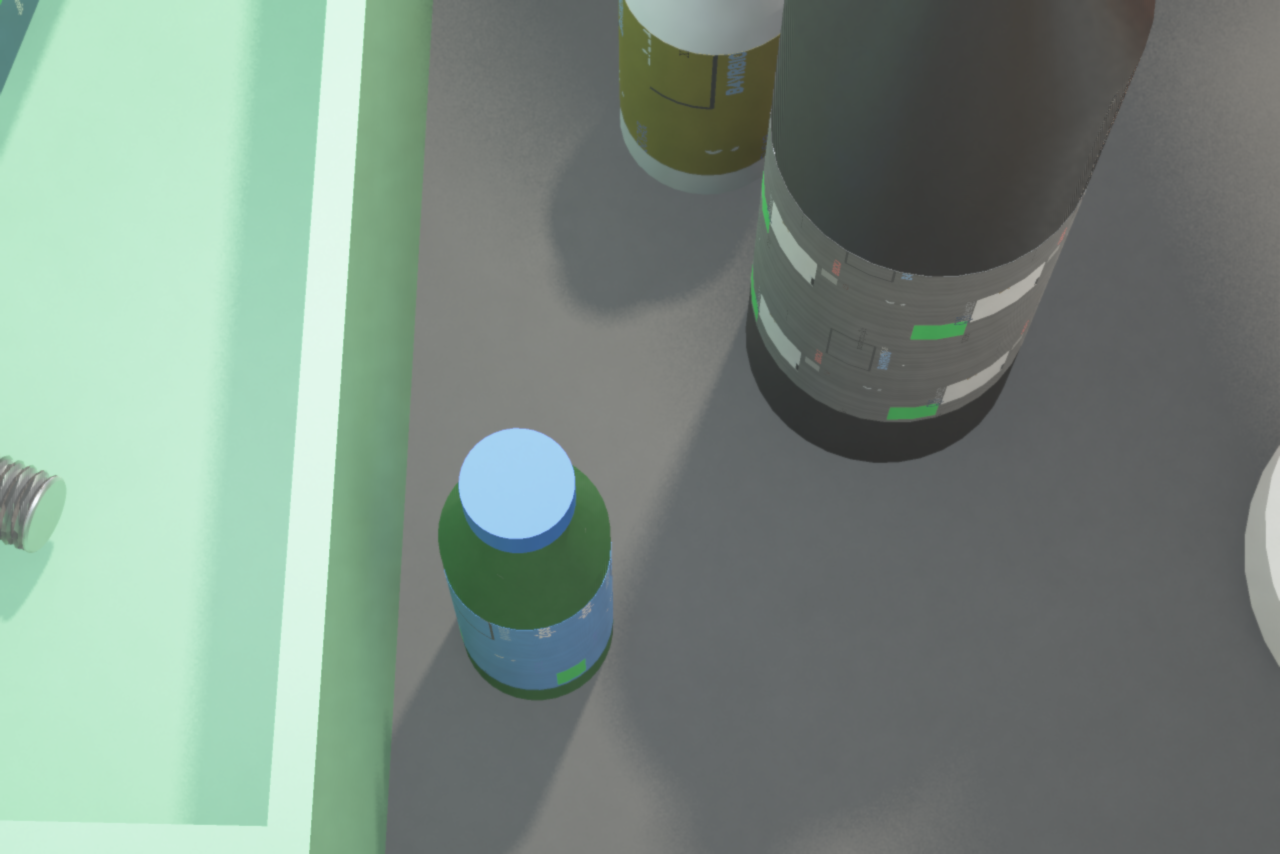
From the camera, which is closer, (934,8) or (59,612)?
(934,8)

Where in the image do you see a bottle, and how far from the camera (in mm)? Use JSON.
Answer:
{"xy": [528, 566], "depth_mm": 646}

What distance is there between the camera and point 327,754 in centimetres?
60.4

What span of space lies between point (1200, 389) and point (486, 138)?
25.2cm

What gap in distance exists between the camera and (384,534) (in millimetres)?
723

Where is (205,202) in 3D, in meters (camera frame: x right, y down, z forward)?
(-0.145, -0.075, 0.812)

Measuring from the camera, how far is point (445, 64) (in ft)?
2.73

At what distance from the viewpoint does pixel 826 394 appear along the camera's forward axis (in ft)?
2.43

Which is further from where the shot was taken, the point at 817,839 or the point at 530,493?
the point at 817,839

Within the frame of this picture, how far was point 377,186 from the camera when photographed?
2.250 feet

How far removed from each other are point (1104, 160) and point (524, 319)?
20.4 cm

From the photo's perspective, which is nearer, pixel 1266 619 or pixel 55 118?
pixel 1266 619

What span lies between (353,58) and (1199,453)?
31.3cm

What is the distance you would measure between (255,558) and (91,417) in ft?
0.24

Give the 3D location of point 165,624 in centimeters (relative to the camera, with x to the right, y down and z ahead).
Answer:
(-14.9, 6.2, 76.4)

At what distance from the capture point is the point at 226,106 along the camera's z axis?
82.4 cm

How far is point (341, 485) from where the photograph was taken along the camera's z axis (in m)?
0.62

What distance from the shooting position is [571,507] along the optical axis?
632 mm
